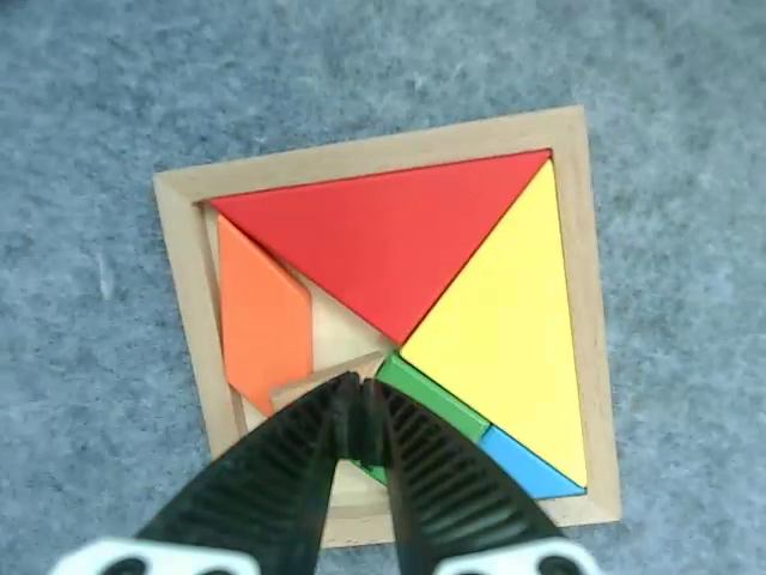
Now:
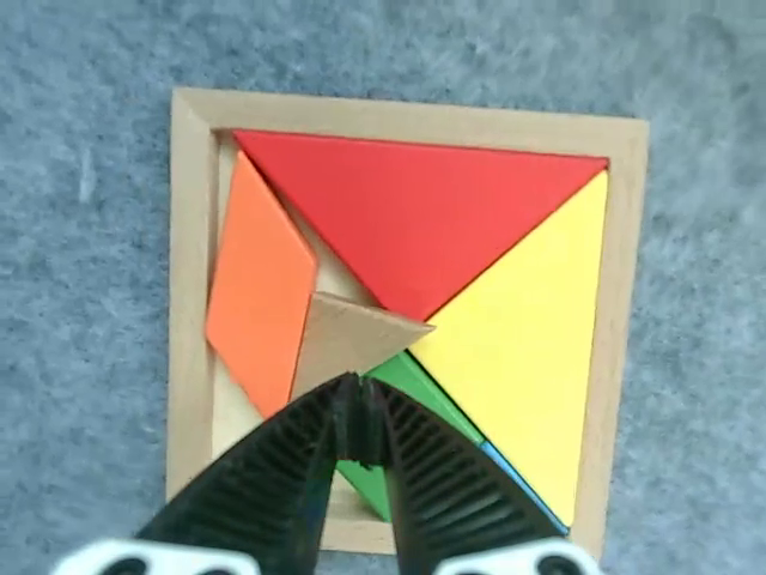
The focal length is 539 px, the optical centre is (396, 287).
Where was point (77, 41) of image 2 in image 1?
[69, 160]
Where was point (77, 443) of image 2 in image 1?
[151, 499]
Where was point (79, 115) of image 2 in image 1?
[87, 223]
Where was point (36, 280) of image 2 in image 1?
[87, 371]
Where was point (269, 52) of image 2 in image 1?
[234, 130]
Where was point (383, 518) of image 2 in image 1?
hidden
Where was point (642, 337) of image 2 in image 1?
[625, 309]
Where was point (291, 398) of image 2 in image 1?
hidden
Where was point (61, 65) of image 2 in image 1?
[61, 184]
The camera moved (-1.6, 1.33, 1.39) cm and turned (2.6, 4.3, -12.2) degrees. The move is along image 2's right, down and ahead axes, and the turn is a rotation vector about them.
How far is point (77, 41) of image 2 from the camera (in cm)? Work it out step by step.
In image 1: (69, 160)
Lens distortion: small
Without the rotation = (69, 160) rotated by (-2.6, -4.3, 12.2) degrees = (50, 107)
Parallax in y = 107 - 41 = 66 px
Pixels from centre = 107 - 287 = -180 px
Depth = (focal length · move down - pixels from centre · move ahead) / parallax = (539 · 1.33 - (-180) · 1.39) / 66 = (716.87 - (-250.2)) / 66 = 967.07 / 66 = 14.7 cm
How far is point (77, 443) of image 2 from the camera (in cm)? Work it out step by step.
In image 1: (151, 499)
Lens distortion: small
Without the rotation = (151, 499) rotated by (-2.6, -4.3, 12.2) degrees = (51, 472)
Parallax in y = 472 - 443 = 29 px
Pixels from centre = 472 - 287 = 185 px
Depth = (focal length · move down - pixels from centre · move ahead) / parallax = (539 · 1.33 - 185 · 1.39) / 29 = (716.87 - 257.15) / 29 = 459.72 / 29 = 15.9 cm
